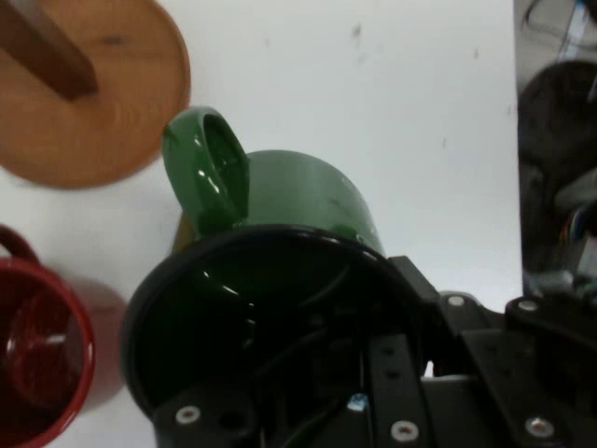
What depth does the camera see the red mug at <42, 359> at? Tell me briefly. 34.9cm from the camera.
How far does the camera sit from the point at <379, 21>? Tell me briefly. 39.7cm from the camera.
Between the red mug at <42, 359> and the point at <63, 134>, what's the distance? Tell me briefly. About 14.3cm.
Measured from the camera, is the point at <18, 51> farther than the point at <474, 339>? Yes
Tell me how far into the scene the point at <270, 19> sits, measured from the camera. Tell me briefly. Looks like 39.8cm.
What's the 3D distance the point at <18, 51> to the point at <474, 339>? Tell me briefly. Just about 26.9cm.
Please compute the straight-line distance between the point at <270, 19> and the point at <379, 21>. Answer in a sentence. I'd say 7.6cm.
